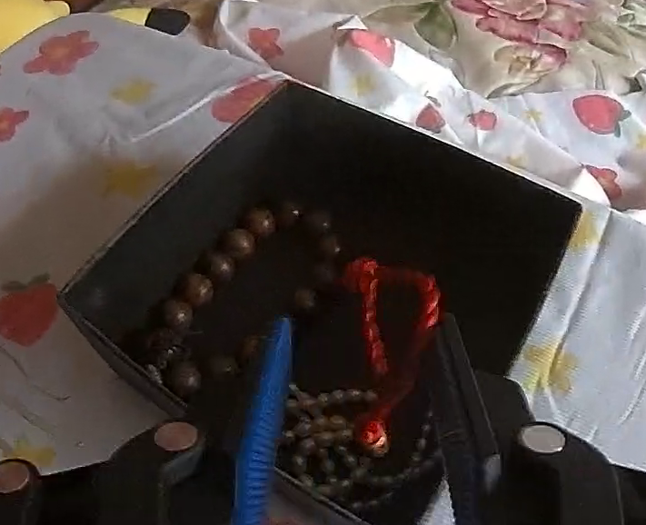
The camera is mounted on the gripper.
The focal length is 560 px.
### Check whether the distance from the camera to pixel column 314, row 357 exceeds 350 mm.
No

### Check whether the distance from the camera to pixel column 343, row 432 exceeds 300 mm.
No

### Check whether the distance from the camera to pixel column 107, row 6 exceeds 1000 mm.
No

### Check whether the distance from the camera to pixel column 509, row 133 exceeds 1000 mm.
No

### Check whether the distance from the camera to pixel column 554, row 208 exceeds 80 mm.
Yes

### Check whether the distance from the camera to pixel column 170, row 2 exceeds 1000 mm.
No

